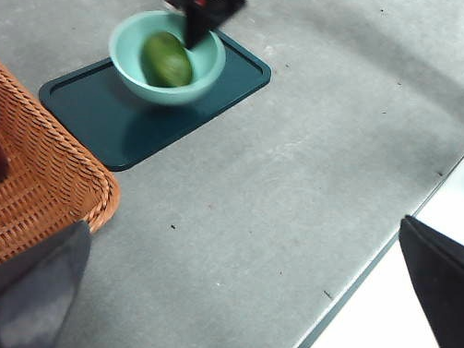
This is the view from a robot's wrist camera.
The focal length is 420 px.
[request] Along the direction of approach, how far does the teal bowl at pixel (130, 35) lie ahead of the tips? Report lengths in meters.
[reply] approximately 0.406 meters
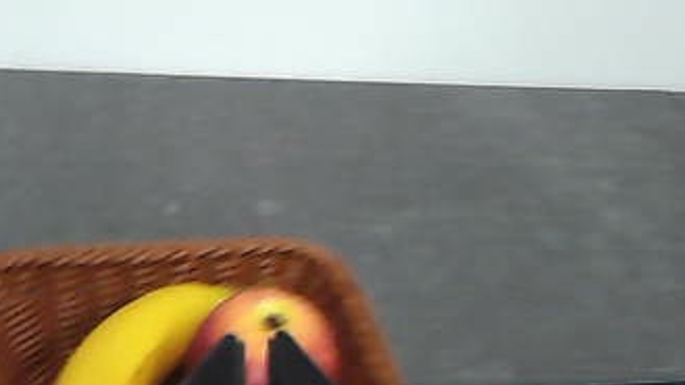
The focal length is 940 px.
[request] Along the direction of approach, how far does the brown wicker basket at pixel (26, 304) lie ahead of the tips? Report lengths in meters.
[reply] approximately 0.299 meters
